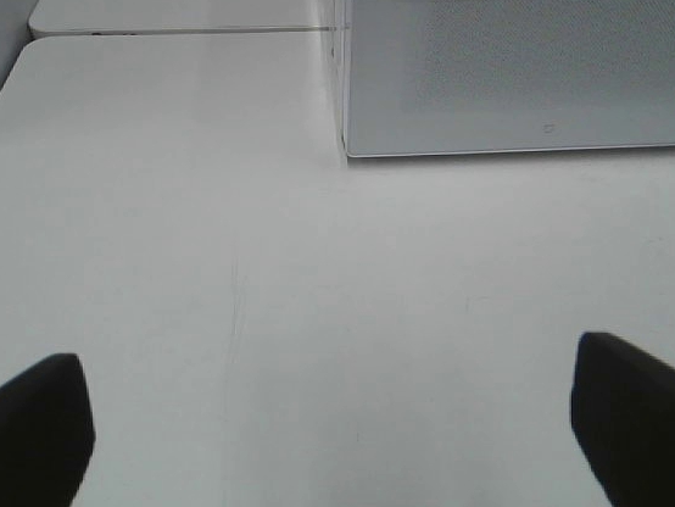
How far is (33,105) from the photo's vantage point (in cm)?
58.7

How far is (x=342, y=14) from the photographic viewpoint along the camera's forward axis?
43.0 cm

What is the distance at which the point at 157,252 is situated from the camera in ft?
1.525

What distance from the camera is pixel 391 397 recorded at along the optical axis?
0.385 meters

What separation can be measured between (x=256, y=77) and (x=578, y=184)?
330mm

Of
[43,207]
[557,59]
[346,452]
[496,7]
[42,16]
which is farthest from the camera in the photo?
[42,16]

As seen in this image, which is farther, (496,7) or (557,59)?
(557,59)

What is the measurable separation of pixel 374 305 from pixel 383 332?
0.023 m

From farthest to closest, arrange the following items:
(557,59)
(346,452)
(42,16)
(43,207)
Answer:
1. (42,16)
2. (43,207)
3. (557,59)
4. (346,452)

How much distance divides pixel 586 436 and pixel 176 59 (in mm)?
615

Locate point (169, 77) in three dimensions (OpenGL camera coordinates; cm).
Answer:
(-17.3, 18.2, -61.8)

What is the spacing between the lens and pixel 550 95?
1.570ft

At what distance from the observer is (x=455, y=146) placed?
51.2cm

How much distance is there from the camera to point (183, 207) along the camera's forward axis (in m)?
0.496

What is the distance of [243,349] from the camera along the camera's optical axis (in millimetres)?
409

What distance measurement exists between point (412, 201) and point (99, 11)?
46.5 centimetres

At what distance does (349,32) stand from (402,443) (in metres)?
0.283

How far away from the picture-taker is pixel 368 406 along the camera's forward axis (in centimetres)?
38.2

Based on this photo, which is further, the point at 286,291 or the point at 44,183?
the point at 44,183

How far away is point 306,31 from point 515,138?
292mm

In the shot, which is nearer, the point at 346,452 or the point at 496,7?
the point at 346,452

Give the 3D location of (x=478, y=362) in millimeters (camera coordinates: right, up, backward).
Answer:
(93, -72, -402)

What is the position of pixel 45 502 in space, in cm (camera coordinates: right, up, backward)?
(-5.0, -4.2, -10.4)
